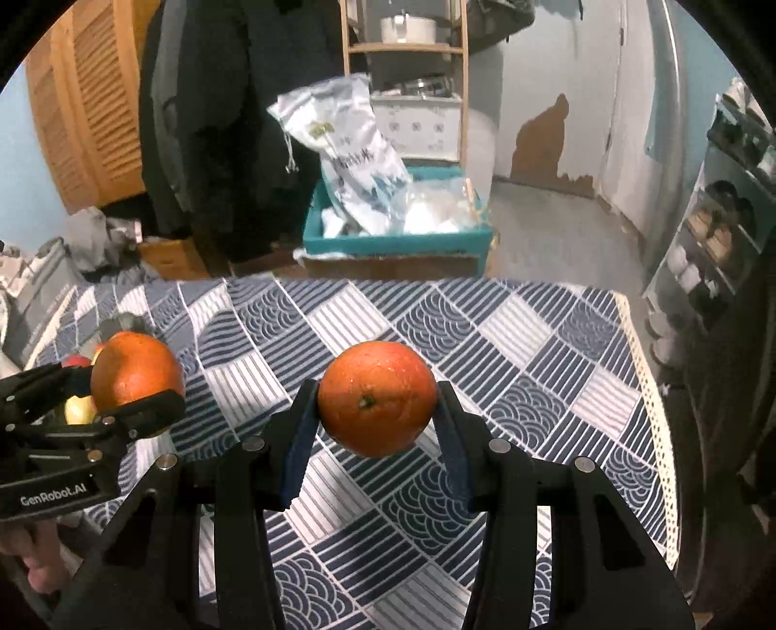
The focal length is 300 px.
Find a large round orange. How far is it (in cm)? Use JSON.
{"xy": [378, 390], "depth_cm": 9.6}
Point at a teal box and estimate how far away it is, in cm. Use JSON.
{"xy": [473, 241], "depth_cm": 51.4}
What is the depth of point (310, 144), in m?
0.470
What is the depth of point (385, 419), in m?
0.094
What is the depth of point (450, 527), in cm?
20.9
